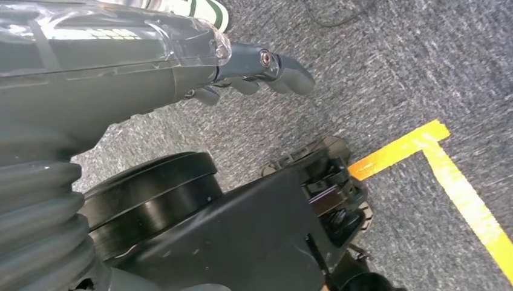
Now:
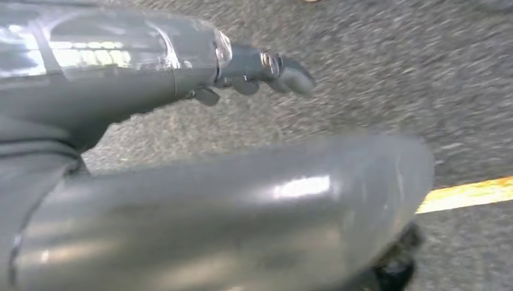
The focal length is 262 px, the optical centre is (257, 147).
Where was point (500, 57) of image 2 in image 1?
[401, 48]
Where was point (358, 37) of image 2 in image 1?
[288, 50]
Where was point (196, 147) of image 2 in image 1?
hidden
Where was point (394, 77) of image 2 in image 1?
[325, 78]
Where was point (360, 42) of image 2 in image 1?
[291, 54]
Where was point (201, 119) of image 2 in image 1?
[163, 148]
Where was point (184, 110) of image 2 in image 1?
[146, 142]
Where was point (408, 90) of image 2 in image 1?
[338, 86]
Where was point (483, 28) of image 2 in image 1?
[382, 28]
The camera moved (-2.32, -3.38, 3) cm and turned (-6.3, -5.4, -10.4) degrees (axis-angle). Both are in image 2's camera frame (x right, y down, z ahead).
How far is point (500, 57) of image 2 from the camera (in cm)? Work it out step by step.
Same point in image 1: (401, 48)
Lens distortion: small
Without the rotation = (401, 48) rotated by (6.3, 5.4, 10.4) degrees = (463, 40)
Shift in x = 463 − 500 = -37 px
Pixels from centre = 463 − 257 = 206 px
Depth = (focal length × move right − pixels from centre × move ahead) / shift = (262 × (-2.32) − 206 × 3) / (-37) = (-607.84 − 618) / (-37) = -1225.84 / (-37) = 33.1 cm
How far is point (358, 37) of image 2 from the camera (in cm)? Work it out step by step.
Same point in image 1: (288, 50)
Lens distortion: small
Without the rotation = (288, 50) rotated by (6.3, 5.4, 10.4) degrees = (336, 24)
Shift in x = 336 − 358 = -22 px
Pixels from centre = 336 − 257 = 79 px
Depth = (focal length × move right − pixels from centre × move ahead) / shift = (262 × (-2.32) − 79 × 3) / (-22) = (-607.84 − 237) / (-22) = -844.84 / (-22) = 38.4 cm
